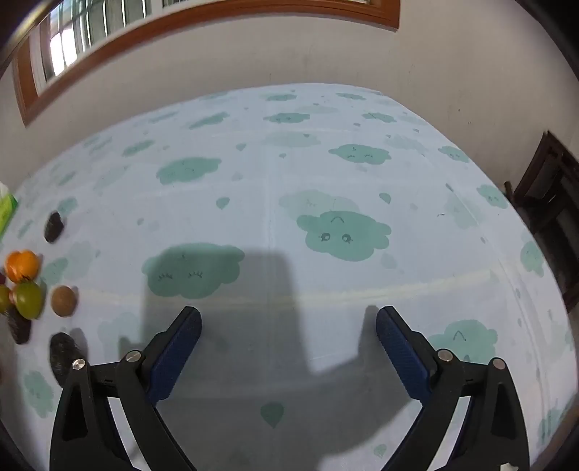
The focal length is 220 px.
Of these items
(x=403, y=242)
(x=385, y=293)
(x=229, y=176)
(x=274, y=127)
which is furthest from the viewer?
(x=274, y=127)

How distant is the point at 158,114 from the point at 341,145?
0.40 meters

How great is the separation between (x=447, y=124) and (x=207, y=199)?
40.04 inches

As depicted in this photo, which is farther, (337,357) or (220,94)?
(220,94)

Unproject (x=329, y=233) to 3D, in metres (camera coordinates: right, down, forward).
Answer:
(0.028, -0.009, 0.151)

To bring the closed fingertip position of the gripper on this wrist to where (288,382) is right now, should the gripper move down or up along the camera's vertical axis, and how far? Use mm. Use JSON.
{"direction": "down", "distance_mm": 30}

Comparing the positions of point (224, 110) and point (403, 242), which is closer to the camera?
point (403, 242)

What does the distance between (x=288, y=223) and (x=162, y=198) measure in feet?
0.40

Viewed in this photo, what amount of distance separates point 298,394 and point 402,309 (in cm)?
7.5

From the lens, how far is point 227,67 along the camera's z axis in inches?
19.21

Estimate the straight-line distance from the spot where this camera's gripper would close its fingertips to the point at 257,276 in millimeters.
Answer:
27

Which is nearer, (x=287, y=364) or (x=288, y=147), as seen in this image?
(x=287, y=364)

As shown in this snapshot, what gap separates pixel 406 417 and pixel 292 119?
336 mm

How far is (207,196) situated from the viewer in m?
0.18

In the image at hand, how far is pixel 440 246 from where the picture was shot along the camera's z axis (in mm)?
143

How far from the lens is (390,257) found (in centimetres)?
13.8

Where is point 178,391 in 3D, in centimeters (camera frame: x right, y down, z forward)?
(-5.8, 7.6, 8.8)

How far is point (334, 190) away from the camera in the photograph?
0.18 meters

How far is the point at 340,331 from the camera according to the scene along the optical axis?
110 mm

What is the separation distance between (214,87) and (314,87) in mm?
336

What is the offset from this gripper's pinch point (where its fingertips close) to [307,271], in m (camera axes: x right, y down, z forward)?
(0.010, -0.021, 0.004)

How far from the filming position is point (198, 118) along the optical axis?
11.94 inches

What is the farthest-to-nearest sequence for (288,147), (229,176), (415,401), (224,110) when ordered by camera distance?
(224,110)
(288,147)
(229,176)
(415,401)

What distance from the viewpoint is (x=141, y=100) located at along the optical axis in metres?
0.49

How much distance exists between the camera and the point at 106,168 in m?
0.23

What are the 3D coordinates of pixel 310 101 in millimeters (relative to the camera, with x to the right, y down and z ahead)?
(39, -257, 335)

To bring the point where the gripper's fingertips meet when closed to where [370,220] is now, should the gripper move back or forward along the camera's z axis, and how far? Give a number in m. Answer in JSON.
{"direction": "forward", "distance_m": 0.029}
